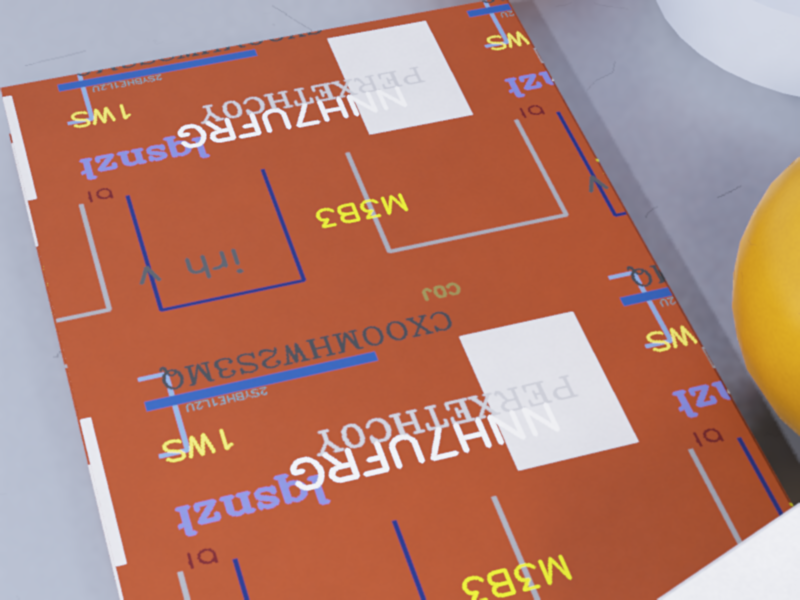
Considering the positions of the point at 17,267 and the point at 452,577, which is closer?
the point at 452,577

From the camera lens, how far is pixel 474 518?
1.137 feet

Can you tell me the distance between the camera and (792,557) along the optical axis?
270 mm

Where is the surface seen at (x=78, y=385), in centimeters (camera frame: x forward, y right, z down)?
(36.8, -6.5, 1.7)

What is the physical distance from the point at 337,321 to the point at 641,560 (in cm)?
8.4

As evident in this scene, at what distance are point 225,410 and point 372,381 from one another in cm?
3.1

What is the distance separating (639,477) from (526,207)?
0.256 ft

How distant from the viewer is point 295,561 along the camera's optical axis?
0.34 meters

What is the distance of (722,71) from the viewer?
0.46 metres

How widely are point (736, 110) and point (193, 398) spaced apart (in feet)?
0.55

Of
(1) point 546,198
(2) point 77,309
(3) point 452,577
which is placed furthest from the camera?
(1) point 546,198

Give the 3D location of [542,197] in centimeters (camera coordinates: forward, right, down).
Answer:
(40.8, 3.2, -2.3)

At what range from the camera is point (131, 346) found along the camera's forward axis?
376mm

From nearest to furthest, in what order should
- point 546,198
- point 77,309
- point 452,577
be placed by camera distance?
1. point 452,577
2. point 77,309
3. point 546,198

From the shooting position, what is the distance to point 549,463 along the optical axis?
35.6 cm

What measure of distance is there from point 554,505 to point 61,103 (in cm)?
16.0

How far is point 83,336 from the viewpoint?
0.38 metres

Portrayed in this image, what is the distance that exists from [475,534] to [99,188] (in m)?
0.12

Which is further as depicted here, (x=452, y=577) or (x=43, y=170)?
(x=43, y=170)

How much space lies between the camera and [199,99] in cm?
43.0

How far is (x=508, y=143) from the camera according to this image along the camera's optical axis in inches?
16.55

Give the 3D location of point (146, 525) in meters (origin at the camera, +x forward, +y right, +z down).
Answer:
(0.344, -0.048, 0.043)

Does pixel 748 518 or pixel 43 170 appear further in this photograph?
pixel 43 170
